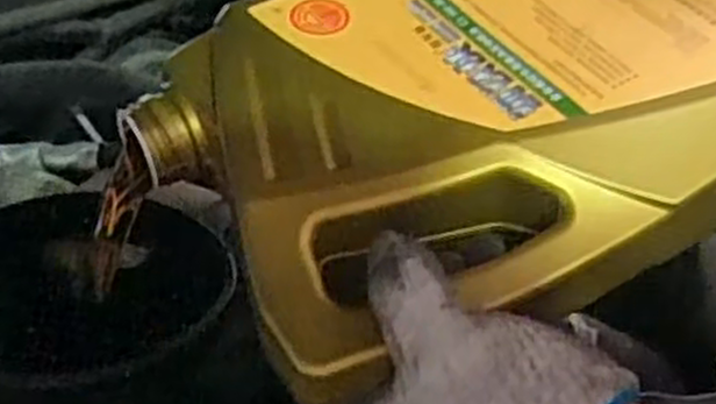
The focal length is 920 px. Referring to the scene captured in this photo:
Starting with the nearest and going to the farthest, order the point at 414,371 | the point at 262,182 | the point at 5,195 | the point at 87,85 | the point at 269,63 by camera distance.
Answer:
the point at 414,371, the point at 262,182, the point at 269,63, the point at 5,195, the point at 87,85

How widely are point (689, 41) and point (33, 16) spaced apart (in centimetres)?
62.3

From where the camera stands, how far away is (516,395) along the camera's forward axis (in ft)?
1.098

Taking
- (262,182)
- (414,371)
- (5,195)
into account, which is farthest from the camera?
(5,195)

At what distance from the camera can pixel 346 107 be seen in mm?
412

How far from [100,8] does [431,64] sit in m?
0.569

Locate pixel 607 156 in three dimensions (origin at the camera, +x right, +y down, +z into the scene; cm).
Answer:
(11.0, -2.0, 39.9)

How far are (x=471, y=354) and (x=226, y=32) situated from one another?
0.692ft

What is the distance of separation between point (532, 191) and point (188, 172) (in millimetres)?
164

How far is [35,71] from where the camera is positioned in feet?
2.748

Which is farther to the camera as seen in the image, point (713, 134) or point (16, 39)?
point (16, 39)

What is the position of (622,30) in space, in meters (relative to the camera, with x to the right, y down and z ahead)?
(0.131, -0.084, 0.443)

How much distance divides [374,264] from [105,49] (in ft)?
2.062

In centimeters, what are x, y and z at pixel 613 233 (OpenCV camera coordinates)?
(11.0, 1.4, 38.9)

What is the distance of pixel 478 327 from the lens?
340 mm

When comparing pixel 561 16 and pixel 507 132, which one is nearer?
pixel 507 132

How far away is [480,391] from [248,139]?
151 mm

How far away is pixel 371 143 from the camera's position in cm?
40.3

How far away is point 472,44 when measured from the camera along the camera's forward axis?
44.1 cm

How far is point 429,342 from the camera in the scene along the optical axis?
13.24 inches

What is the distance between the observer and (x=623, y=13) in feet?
1.481

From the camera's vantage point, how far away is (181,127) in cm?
44.2

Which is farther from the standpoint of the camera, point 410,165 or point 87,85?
point 87,85
